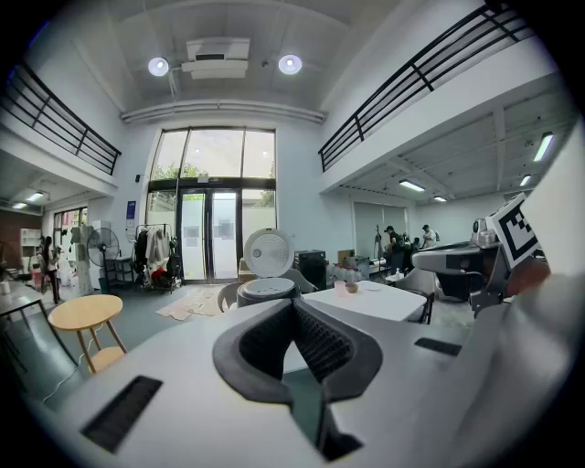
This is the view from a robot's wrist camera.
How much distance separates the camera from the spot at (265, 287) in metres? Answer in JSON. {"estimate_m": 0.61}
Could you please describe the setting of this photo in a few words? A large, high-ceilinged indoor workspace
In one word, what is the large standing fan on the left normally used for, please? Cooling
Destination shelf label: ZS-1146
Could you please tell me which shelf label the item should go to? The item should go to the shelf labelled ZS-1146.
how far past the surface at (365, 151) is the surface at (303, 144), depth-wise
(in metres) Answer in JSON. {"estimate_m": 2.09}
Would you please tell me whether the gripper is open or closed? The gripper appears to be open, with a gap between its dark fingers.
